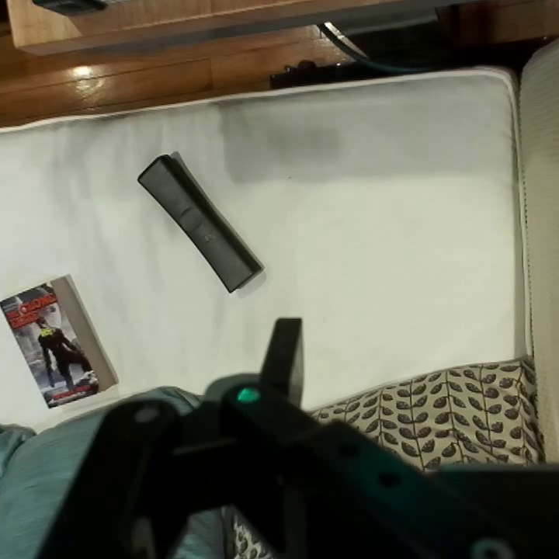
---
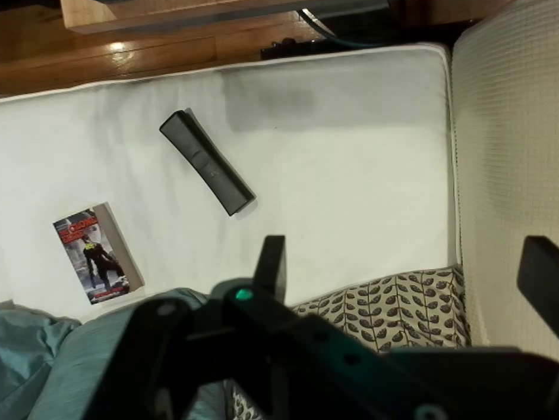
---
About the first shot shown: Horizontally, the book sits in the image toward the left.
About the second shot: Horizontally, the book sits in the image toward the left.
